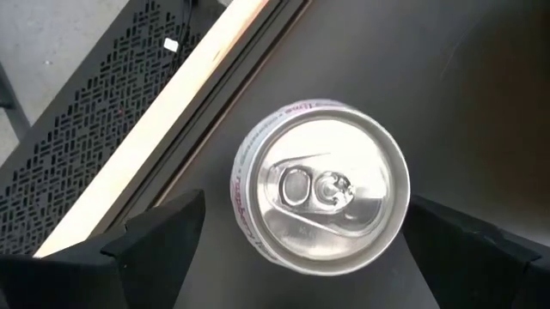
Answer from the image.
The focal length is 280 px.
**Question:** In this picture, how far from the camera is the pink soda can at (320, 186)? In inches, please. Round it.
**Answer:** 4 inches.

